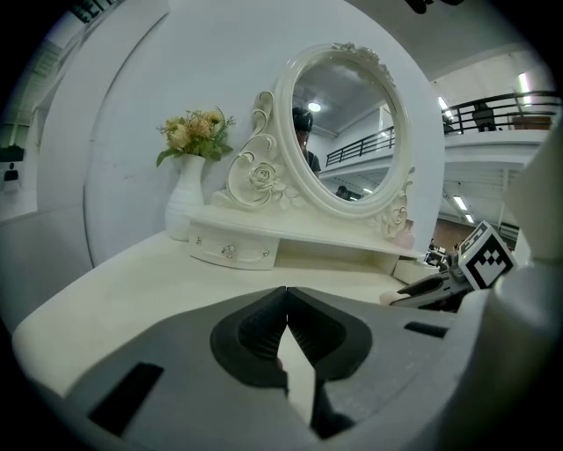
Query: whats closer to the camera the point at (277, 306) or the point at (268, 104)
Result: point at (277, 306)
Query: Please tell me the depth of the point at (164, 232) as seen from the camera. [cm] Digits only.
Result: 27.7
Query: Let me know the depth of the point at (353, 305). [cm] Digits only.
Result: 6.9
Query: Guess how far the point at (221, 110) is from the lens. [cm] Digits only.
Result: 27.7
